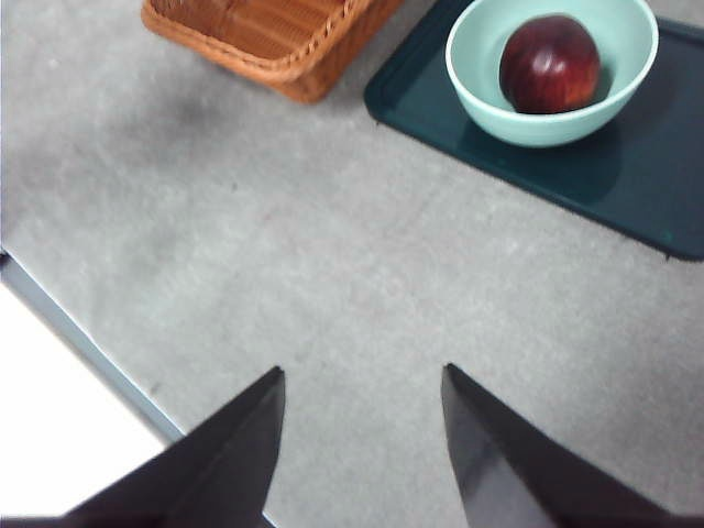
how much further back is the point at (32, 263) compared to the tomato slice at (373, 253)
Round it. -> This image doesn't seem to have a tomato slice in it.
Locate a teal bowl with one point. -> (475, 101)
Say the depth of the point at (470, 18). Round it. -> The depth is 0.34 meters.
